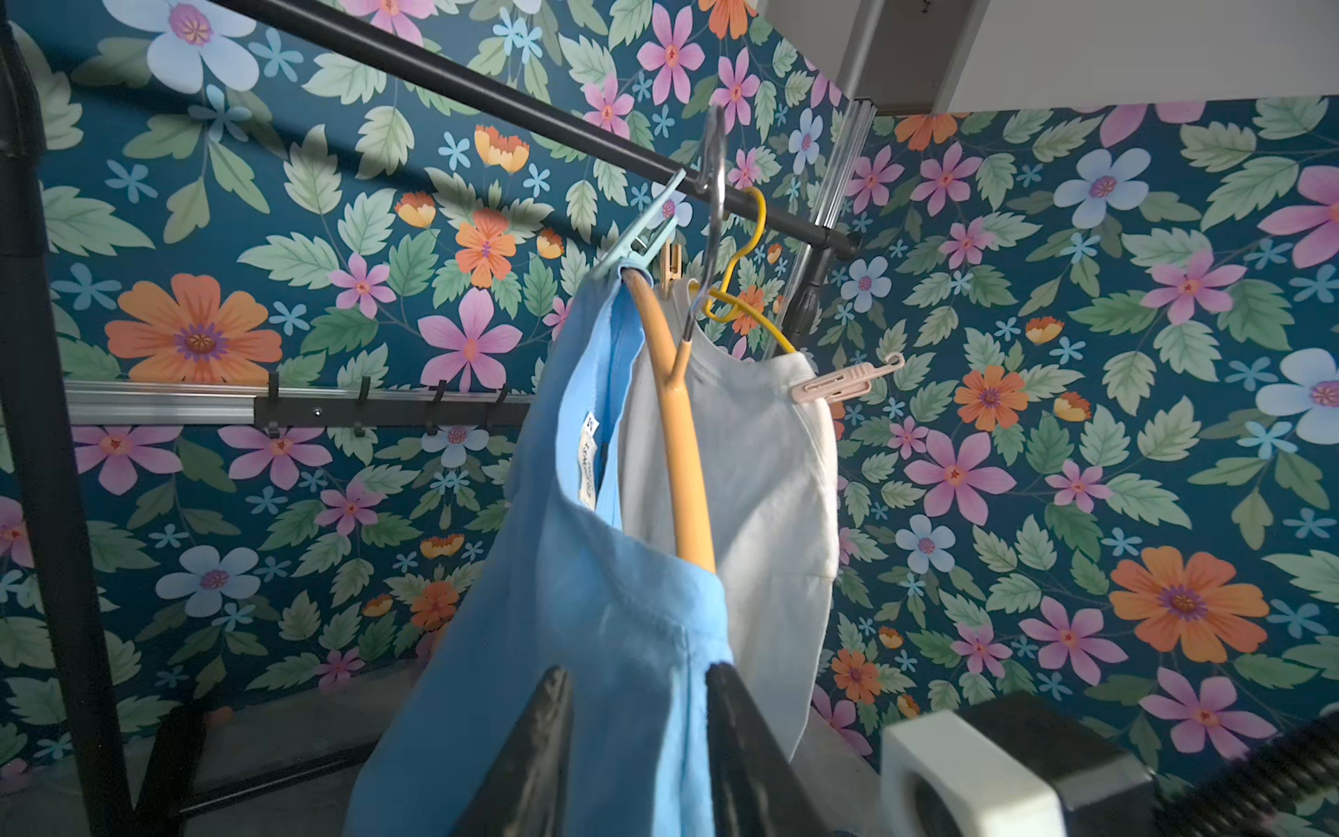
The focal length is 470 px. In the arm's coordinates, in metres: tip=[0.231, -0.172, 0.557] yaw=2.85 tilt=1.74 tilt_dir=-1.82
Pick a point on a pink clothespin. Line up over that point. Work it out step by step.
Pink clothespin: at (844, 385)
Where the gripper would land: (621, 764)
Offset right in the picture ≈ 0.142 m
Offset up in the picture ≈ 0.261 m
Picture right, in the arm's axes = (cos(yaw), sin(yaw)) = (cos(2.85), sin(2.85)) = (-0.958, 0.287)
Picture up, in the arm's axes = (-sin(yaw), cos(yaw)) = (-0.287, -0.958)
Move = offset right × picture right + offset up × picture up = 0.142 × (-0.958, 0.287) + 0.261 × (-0.287, -0.958) = (-0.211, -0.209) m
Goal = tip + move = (0.231, -0.172) + (-0.211, -0.209) = (0.020, -0.381) m
Distance to move = √((-0.211)² + (-0.209)²) = 0.297 m
Lined up to begin with (within 0.02 m)? 0.297 ≥ 0.02, so no
